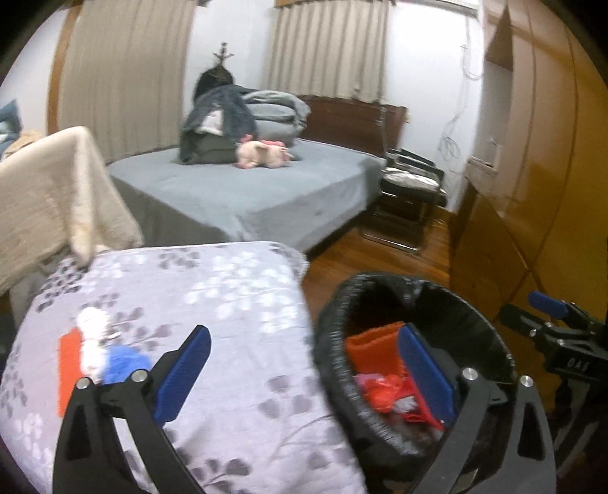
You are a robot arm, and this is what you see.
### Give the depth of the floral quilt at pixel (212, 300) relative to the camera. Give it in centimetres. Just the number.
33.4

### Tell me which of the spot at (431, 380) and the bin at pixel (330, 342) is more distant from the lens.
bin at pixel (330, 342)

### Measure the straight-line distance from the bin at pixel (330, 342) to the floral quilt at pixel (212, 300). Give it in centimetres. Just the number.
18.9

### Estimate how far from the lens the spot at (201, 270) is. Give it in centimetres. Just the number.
38.6

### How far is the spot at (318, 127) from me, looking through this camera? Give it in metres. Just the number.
2.305

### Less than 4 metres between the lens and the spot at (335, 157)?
yes

